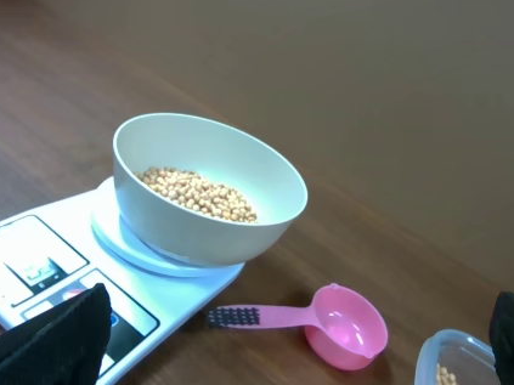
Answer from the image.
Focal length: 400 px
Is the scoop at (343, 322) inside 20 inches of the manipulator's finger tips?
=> yes
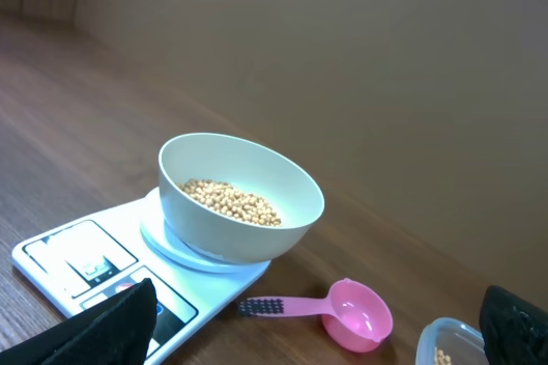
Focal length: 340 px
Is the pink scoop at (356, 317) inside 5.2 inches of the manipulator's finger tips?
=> no
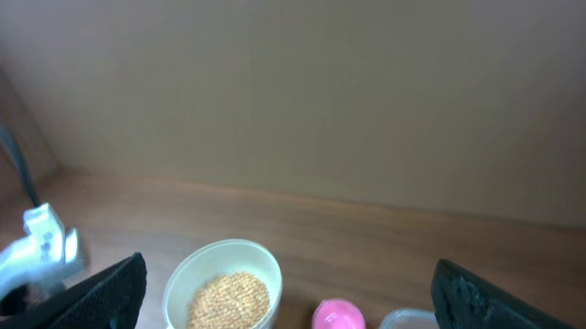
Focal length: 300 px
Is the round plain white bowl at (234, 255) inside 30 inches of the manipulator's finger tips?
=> yes
